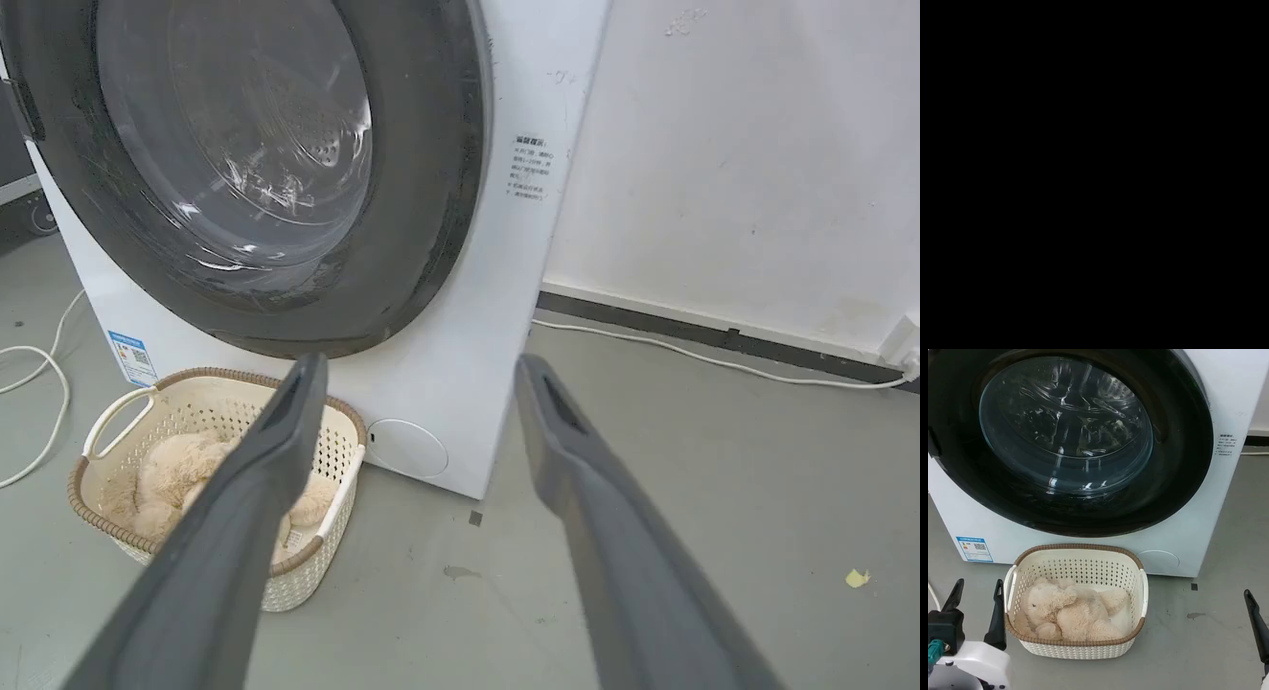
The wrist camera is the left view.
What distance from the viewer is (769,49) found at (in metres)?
0.72

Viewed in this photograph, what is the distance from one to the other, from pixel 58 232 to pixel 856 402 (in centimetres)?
187.5

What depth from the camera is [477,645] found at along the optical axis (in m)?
0.54

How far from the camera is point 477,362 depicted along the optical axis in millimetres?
494

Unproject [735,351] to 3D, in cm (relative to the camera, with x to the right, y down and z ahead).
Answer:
(55.4, 1.2, 101.2)

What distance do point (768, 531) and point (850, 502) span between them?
166 millimetres

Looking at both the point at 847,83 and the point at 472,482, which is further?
the point at 847,83

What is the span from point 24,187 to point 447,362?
3.999 feet

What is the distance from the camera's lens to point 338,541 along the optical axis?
55.9cm

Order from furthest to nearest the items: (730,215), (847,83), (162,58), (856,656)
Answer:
(730,215) → (847,83) → (856,656) → (162,58)

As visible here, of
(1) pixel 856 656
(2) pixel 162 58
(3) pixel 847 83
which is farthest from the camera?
(3) pixel 847 83

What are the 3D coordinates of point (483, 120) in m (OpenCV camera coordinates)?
(0.015, -0.148, 0.312)

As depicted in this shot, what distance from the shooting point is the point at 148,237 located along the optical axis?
1.590 feet

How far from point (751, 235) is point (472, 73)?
76.7 cm

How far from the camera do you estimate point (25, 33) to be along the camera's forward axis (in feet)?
1.23

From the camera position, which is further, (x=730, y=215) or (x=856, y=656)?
(x=730, y=215)

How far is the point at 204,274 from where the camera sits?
49.0 cm

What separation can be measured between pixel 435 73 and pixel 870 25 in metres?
0.74

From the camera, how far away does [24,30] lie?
14.69 inches

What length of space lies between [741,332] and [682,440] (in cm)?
30.6

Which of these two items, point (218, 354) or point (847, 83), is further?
point (847, 83)

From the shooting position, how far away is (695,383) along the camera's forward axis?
938 millimetres

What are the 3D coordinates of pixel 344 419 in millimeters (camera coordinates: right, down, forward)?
(-145, 92, 582)
